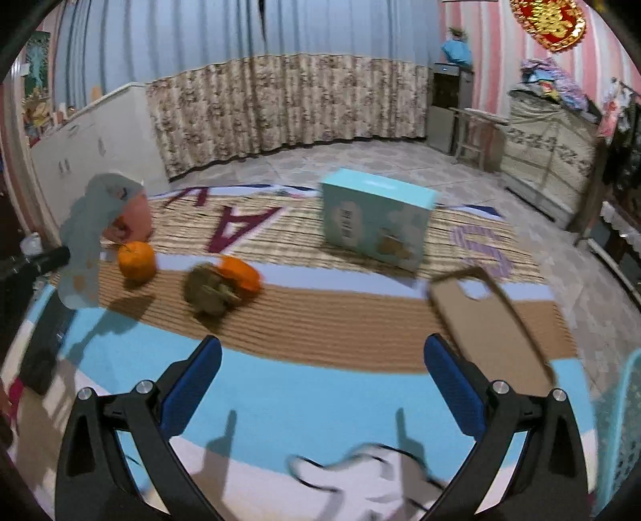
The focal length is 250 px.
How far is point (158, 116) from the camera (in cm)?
142.2
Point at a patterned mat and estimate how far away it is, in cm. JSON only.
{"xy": [321, 313], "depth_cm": 19.4}
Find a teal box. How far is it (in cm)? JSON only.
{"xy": [377, 219], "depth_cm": 21.4}
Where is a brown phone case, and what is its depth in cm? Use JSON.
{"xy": [489, 325], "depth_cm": 16.7}
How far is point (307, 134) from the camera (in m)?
2.142
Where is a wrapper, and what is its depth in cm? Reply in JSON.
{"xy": [210, 291], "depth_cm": 17.6}
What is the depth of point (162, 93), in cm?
133.3
